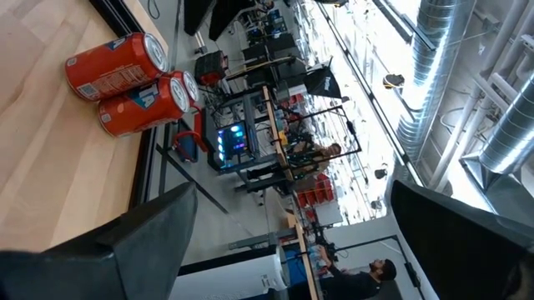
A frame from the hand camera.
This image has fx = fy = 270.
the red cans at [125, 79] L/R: left
